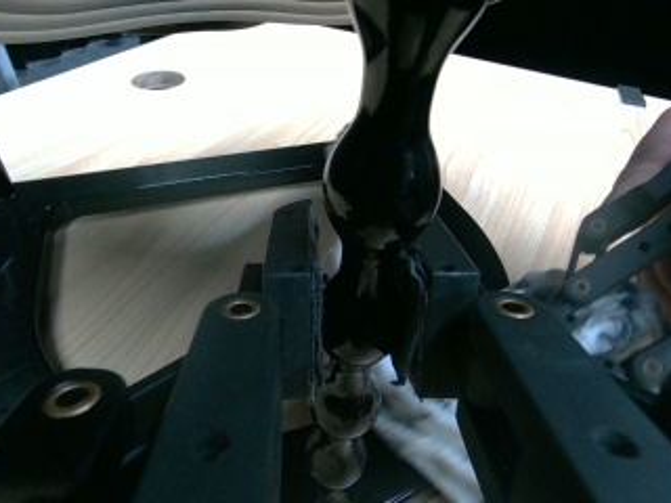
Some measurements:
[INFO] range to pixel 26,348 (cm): 18.2
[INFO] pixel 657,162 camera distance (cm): 16.0
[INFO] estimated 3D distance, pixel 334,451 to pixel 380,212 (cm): 6.0
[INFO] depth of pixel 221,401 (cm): 5.7
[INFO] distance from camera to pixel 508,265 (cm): 26.2
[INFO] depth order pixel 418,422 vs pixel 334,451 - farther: pixel 418,422
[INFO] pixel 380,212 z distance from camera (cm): 7.8
